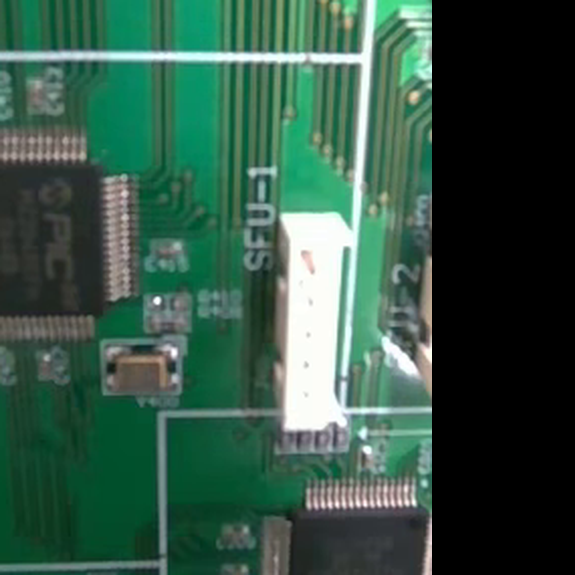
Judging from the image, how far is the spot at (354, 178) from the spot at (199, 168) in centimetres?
0.9 cm.
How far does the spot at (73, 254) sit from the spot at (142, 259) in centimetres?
0.4 cm.
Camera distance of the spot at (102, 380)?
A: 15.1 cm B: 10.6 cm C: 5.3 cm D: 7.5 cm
C
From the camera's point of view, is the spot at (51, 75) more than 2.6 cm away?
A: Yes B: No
A
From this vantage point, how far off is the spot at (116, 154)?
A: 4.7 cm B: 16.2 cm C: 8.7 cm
A
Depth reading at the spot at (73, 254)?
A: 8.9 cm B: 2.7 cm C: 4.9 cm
C
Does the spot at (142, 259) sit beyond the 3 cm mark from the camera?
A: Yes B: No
A
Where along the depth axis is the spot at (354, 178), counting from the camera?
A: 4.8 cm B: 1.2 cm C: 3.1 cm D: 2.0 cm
A
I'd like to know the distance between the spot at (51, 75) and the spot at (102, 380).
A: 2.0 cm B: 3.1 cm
A
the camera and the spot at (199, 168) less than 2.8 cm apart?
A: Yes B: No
B
